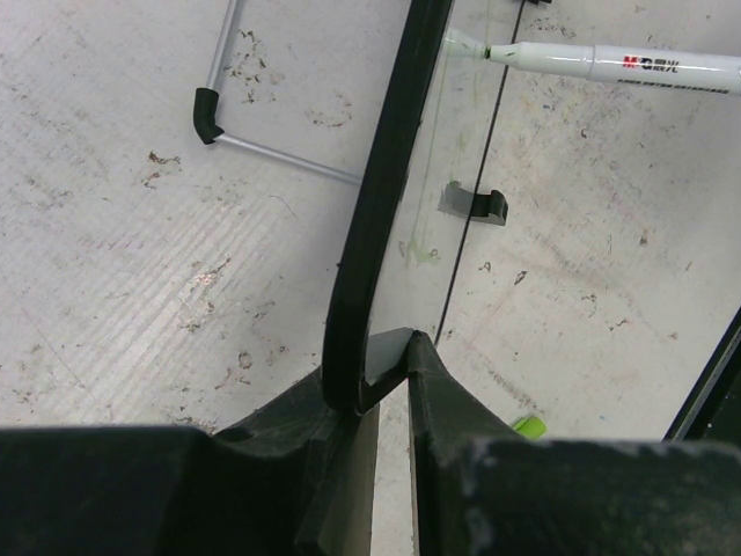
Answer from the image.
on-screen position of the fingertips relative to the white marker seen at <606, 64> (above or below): below
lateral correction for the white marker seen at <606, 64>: right
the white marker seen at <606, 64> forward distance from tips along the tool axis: 6 centimetres
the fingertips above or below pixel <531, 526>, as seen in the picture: above
